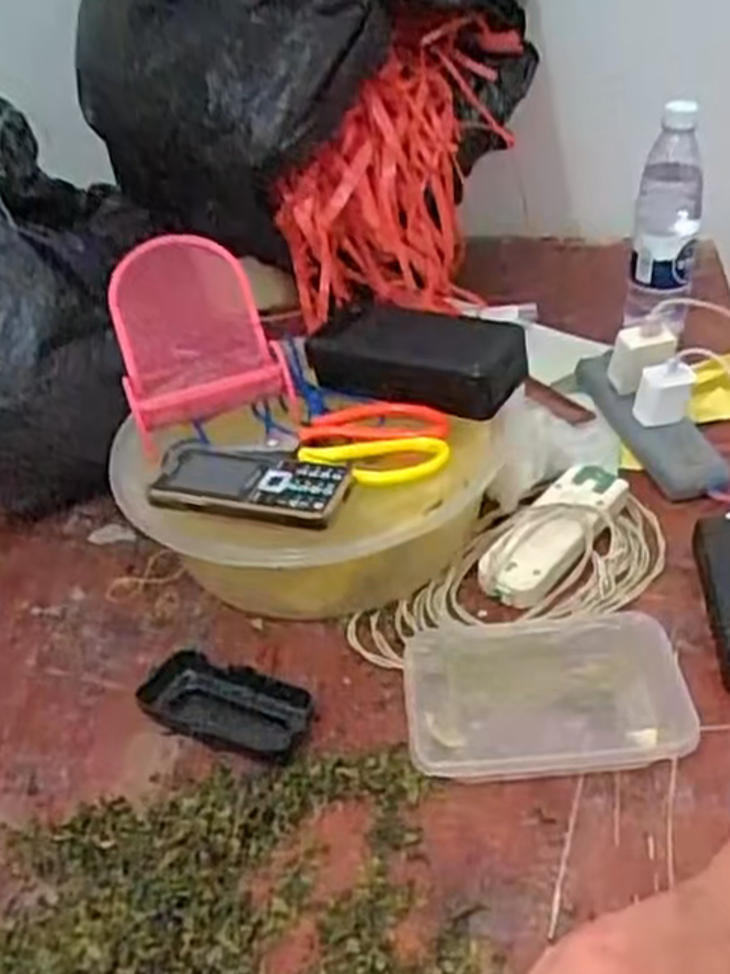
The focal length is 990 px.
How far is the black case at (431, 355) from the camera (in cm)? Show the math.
Edge pixels: (306, 338), (529, 376)
Actual size parallel to the image plane ≈ 17.1 cm
Apparent size = sqrt((529 - 306)^2 + (376 - 338)^2) = 226 px
Distance = focal length * actual size / apparent size = 990 * 17.1 / 226 = 74.9 cm
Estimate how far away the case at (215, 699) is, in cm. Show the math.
Edge pixels: (147, 676), (306, 736)
Actual size parallel to the image plane ≈ 10.9 cm
Apparent size = sqrt((306 - 147)^2 + (736 - 676)^2) = 170 px
Distance = focal length * actual size / apparent size = 990 * 10.9 / 170 = 63.5 cm
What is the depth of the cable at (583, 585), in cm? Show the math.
Edge pixels: (344, 626), (665, 537)
Actual size parallel to the image plane ≈ 24.4 cm
Apparent size = sqrt((665 - 344)^2 + (626 - 537)^2) = 333 px
Distance = focal length * actual size / apparent size = 990 * 24.4 / 333 = 72.5 cm
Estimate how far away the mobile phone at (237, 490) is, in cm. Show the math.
Edge pixels: (161, 469), (345, 496)
Actual size parallel to the image plane ≈ 12.4 cm
Apparent size = sqrt((345 - 161)^2 + (496 - 469)^2) = 186 px
Distance = focal length * actual size / apparent size = 990 * 12.4 / 186 = 66.0 cm
